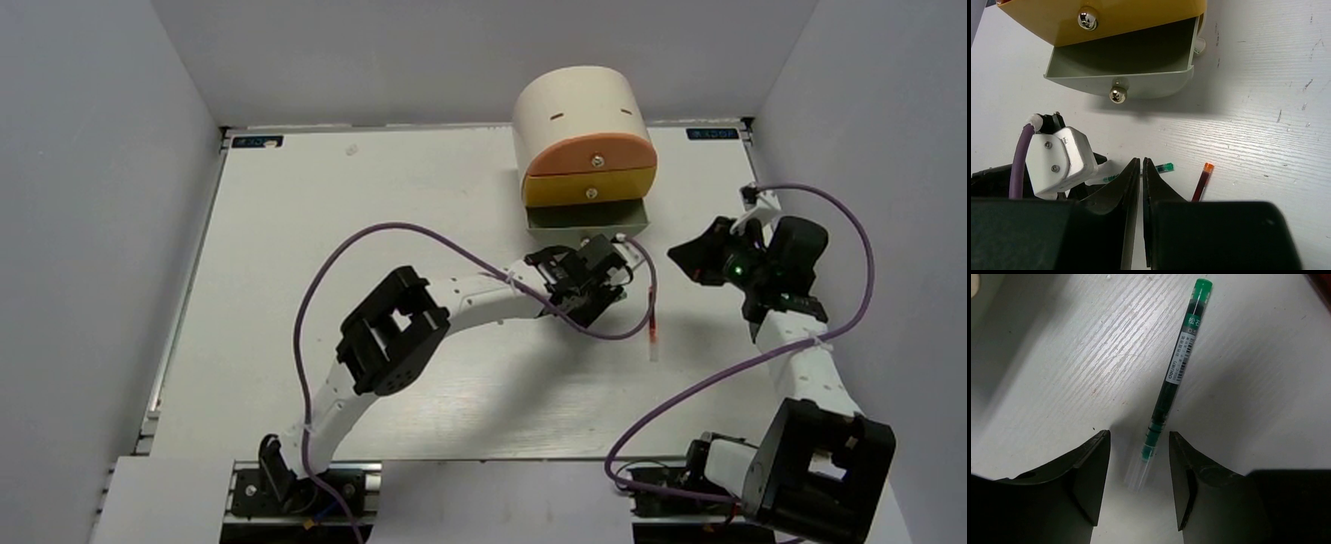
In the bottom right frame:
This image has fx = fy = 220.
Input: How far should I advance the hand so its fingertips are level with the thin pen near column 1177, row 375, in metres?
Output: Around 0.020 m forward.
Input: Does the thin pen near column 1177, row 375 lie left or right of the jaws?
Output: From what I can see, right.
